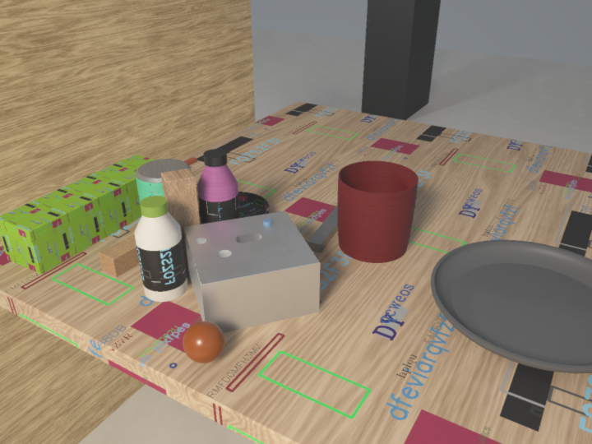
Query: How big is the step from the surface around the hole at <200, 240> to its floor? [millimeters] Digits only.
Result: 5
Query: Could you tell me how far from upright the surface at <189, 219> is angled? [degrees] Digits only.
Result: 0
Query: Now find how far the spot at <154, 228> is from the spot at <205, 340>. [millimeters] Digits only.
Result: 150
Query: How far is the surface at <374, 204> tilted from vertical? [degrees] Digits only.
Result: 0
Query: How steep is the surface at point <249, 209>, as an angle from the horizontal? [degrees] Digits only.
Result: 0
